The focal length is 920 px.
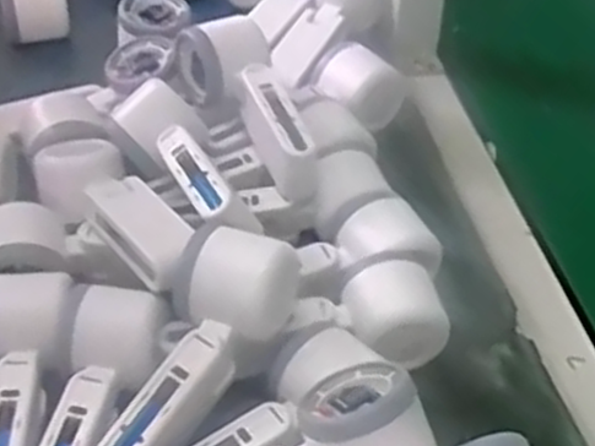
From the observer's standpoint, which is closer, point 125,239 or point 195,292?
point 195,292

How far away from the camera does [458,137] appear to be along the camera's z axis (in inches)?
27.69

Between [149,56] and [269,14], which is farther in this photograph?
[269,14]

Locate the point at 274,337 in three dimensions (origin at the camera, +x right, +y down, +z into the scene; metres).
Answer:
(-0.013, 0.065, 0.518)

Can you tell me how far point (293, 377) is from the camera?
501mm

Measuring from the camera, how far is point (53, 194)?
1.957 feet

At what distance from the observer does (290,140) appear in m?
0.590

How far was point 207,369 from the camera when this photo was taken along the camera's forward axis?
477mm

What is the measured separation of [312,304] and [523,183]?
1.276ft

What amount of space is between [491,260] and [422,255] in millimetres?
55

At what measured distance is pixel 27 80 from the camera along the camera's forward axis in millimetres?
784

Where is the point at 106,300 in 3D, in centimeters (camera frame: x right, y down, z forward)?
(-10.9, 4.4, 52.6)

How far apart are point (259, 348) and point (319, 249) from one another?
9.0cm

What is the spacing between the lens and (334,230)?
593 millimetres

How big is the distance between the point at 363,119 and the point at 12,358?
32.3cm

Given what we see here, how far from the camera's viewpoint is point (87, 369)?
1.636ft

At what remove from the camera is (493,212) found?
65.4 centimetres

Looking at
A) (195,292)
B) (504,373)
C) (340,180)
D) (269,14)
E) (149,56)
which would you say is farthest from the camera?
(269,14)

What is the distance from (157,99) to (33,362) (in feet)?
0.685

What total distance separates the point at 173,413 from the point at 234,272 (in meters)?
0.081

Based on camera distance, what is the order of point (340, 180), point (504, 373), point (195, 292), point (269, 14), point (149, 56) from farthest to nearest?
point (269, 14), point (149, 56), point (340, 180), point (504, 373), point (195, 292)

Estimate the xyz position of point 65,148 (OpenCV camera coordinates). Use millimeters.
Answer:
(-152, -48, 611)

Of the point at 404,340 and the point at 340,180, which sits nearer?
the point at 404,340
